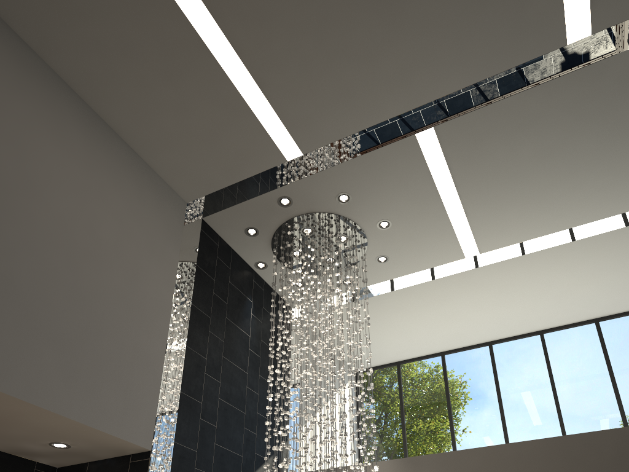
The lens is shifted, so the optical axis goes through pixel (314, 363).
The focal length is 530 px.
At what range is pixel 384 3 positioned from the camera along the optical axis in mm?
4430

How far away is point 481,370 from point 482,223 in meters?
3.36

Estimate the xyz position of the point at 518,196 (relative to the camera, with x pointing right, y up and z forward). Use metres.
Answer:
(2.47, 2.01, 6.40)

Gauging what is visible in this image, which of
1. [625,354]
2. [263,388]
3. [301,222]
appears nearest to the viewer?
[301,222]

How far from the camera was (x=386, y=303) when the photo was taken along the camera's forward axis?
846cm

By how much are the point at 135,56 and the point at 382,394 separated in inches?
274

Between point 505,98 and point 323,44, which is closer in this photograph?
point 323,44

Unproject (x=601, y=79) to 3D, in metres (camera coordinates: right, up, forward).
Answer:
(2.73, 2.70, 5.04)

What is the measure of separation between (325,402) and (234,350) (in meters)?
1.73

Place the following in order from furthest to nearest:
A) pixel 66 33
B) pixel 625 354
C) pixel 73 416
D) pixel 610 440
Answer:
pixel 625 354, pixel 610 440, pixel 66 33, pixel 73 416

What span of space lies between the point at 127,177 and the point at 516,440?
6.91 meters

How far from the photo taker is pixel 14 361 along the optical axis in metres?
3.98

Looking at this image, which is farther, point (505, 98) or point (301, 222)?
point (301, 222)

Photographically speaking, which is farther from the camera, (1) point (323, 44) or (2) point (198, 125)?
(2) point (198, 125)

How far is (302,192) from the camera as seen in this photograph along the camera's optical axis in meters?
6.33

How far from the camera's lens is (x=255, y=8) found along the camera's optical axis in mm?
4471

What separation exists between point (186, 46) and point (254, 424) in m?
4.20

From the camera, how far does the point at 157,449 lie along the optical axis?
5.15m

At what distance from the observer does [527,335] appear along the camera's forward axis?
9.29 meters

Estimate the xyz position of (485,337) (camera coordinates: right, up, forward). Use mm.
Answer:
(3046, 467, 9431)

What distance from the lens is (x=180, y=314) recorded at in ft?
19.4

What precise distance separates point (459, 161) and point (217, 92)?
270 cm

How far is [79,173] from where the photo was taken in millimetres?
4983
